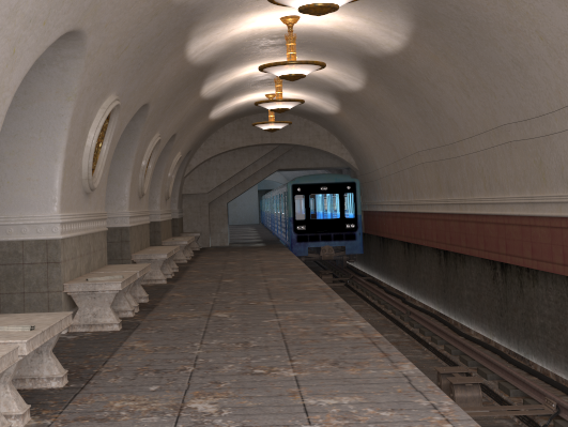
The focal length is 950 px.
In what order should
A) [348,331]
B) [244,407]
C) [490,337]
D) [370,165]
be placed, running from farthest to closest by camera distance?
[370,165] > [490,337] > [348,331] > [244,407]

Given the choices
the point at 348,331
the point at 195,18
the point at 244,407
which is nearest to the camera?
the point at 244,407

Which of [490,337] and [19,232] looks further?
[490,337]

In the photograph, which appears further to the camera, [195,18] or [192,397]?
[195,18]

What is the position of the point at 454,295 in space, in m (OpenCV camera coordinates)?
(3.08, 1.48, 17.75)

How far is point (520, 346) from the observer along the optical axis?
13683 mm

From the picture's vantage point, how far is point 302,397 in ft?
20.3

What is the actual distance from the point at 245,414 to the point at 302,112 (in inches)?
863

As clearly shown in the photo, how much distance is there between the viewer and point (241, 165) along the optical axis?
2921 cm

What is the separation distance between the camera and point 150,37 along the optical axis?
11009mm

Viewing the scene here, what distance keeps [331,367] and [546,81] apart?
16.1 ft

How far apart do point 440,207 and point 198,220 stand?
1320 centimetres

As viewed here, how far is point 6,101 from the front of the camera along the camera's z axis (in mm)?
7012

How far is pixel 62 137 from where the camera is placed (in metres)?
9.61

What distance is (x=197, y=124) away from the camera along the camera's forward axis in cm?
2282

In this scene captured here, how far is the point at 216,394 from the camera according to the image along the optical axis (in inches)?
250

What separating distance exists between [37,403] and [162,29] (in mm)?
6026

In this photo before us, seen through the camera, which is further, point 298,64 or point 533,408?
point 298,64

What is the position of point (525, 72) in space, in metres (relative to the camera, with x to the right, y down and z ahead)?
(2.75, -1.62, 10.97)

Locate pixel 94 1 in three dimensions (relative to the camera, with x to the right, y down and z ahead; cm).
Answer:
(-164, -183, 802)

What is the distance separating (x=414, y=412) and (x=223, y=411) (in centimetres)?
113

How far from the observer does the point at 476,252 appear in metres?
15.5

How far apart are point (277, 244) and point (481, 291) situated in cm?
1488
